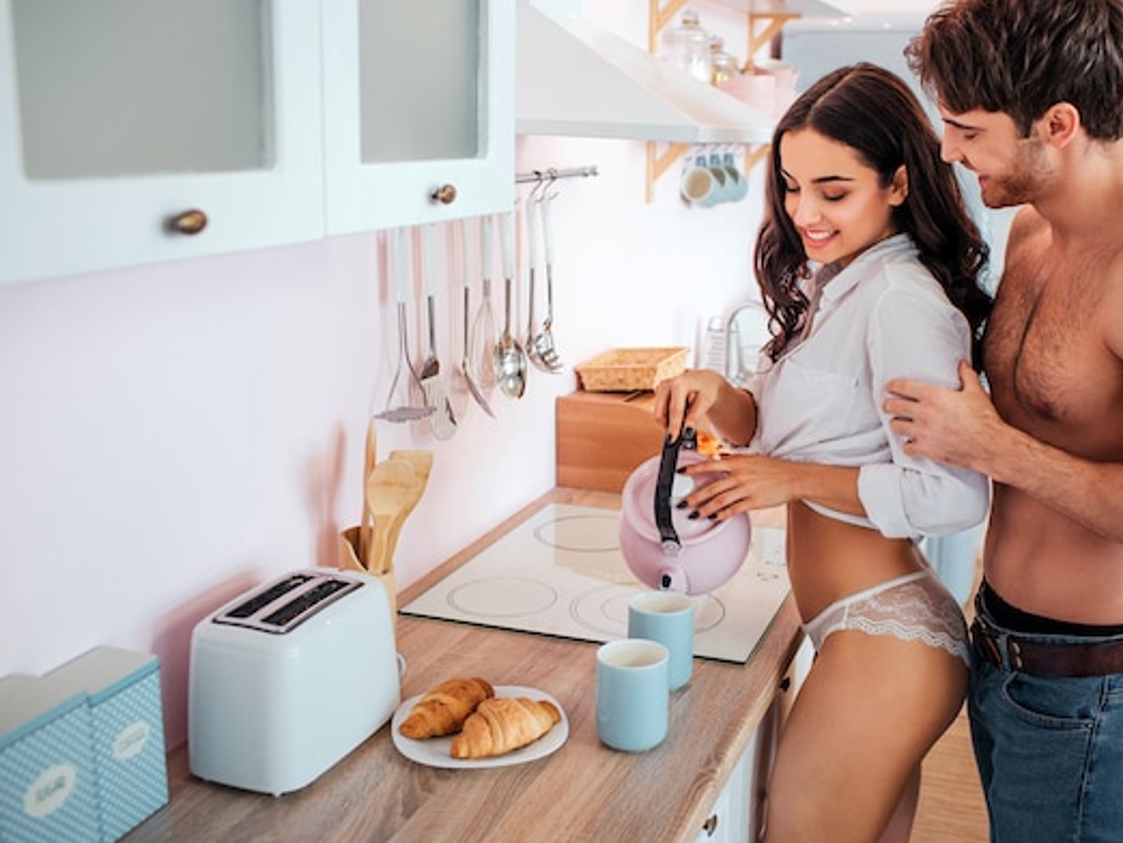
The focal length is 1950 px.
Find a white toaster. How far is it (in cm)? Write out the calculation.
Pixel: (291, 680)
Opposite edges: (198, 777), (379, 583)
Size in the image = sqrt((379 - 198)^2 + (777 - 583)^2) = 265 px
True size ≈ 28.8 cm
Depth = focal length * true size / size in the image = 1950 * 28.8 / 265 = 211.9 cm
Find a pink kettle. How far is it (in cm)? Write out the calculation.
Pixel: (674, 530)
Opposite edges: (646, 461), (708, 590)
Size in the image = sqrt((708 - 646)^2 + (590 - 461)^2) = 143 px
True size ≈ 18.3 cm
Depth = focal length * true size / size in the image = 1950 * 18.3 / 143 = 249.5 cm
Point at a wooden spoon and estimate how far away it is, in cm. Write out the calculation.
Pixel: (366, 497)
Opposite edges: (362, 564), (373, 420)
Size in the image = sqrt((373 - 362)^2 + (564 - 420)^2) = 144 px
True size ≈ 18.4 cm
Depth = focal length * true size / size in the image = 1950 * 18.4 / 144 = 249.2 cm
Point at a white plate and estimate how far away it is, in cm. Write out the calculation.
Pixel: (442, 745)
Opposite edges: (394, 745), (569, 730)
Size in the image = sqrt((569 - 394)^2 + (745 - 730)^2) = 176 px
True size ≈ 19.7 cm
Depth = focal length * true size / size in the image = 1950 * 19.7 / 176 = 218.3 cm
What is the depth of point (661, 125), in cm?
252.1
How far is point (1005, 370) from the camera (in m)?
2.472
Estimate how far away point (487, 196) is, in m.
2.195
